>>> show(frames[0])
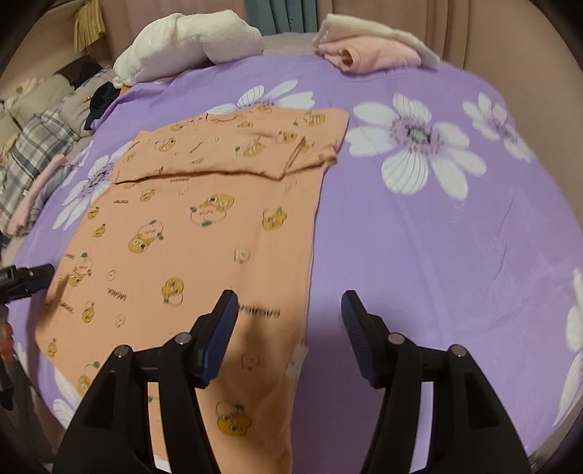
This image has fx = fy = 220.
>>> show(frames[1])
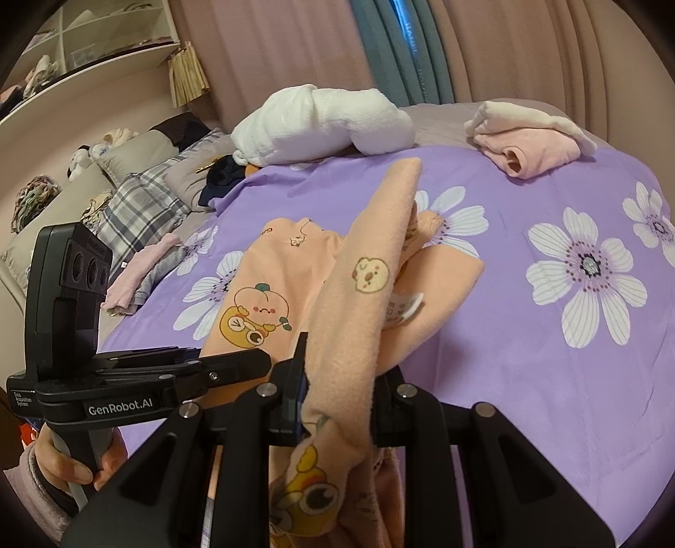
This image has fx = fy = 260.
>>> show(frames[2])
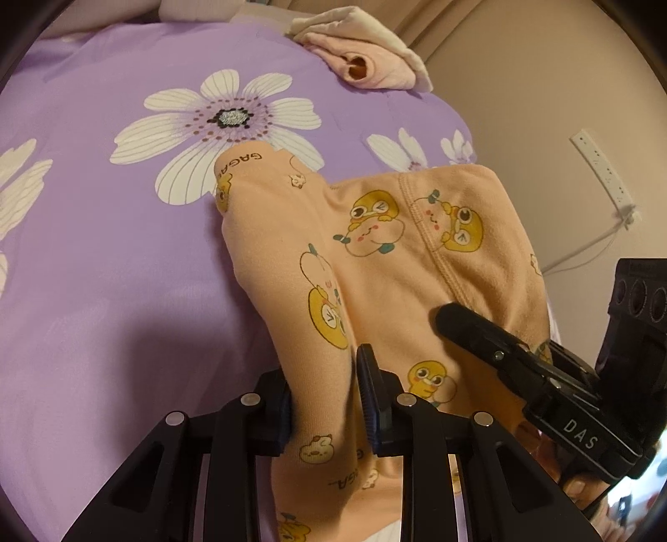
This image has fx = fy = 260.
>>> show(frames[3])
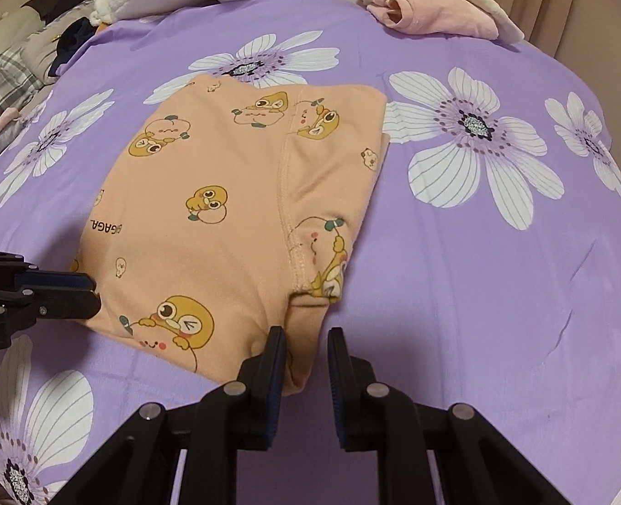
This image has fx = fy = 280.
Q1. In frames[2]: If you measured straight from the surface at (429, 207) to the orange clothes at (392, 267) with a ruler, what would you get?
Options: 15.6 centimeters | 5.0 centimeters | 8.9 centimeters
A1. 5.0 centimeters

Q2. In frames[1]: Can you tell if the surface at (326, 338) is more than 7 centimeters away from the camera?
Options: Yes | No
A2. Yes

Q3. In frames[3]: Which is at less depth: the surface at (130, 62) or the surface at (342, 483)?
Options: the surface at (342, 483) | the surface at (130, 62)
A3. the surface at (342, 483)

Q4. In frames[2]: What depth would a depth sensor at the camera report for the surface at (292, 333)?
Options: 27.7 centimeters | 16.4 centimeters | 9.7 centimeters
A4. 9.7 centimeters

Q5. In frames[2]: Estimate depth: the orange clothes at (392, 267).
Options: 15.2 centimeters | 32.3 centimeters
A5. 15.2 centimeters

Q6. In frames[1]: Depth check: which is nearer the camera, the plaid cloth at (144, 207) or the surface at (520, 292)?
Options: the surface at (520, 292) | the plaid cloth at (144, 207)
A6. the surface at (520, 292)

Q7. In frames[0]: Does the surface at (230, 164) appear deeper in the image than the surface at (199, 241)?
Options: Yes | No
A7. Yes

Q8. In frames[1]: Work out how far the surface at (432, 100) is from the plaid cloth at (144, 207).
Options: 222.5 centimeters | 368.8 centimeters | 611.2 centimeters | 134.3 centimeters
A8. 134.3 centimeters

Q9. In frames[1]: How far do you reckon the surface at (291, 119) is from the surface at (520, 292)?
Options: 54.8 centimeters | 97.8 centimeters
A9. 54.8 centimeters

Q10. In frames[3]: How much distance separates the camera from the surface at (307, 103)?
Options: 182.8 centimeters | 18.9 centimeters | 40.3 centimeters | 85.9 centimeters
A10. 18.9 centimeters

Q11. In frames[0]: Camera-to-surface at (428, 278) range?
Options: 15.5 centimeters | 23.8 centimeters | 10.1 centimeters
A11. 15.5 centimeters

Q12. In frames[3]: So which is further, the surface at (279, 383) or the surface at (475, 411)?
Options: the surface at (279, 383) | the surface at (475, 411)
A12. the surface at (279, 383)

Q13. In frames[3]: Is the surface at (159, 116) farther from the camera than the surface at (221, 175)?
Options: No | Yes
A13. Yes

